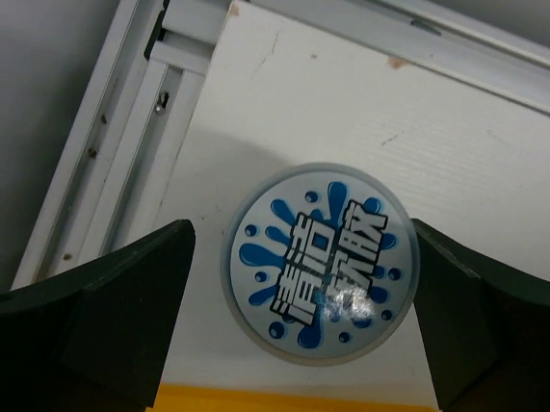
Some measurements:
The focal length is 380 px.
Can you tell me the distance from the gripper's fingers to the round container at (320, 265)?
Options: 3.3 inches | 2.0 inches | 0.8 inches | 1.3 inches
1.3 inches
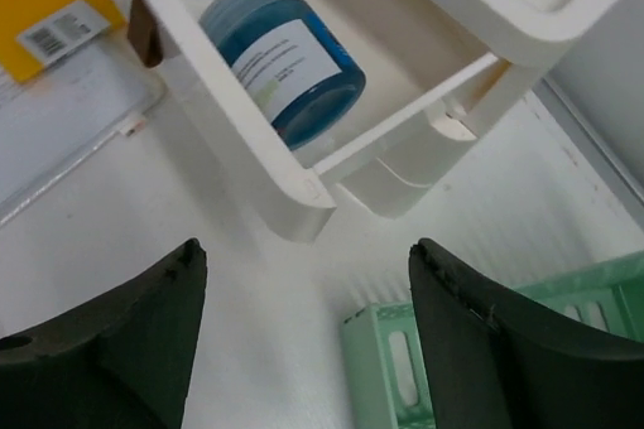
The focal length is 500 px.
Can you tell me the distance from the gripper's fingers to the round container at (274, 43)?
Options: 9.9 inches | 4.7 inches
4.7 inches
